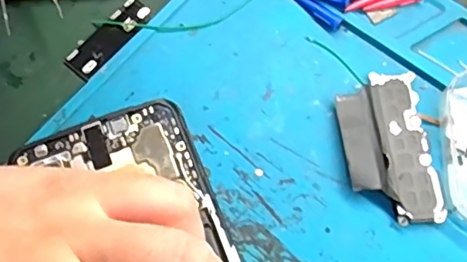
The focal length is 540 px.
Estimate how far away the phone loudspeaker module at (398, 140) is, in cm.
21.5
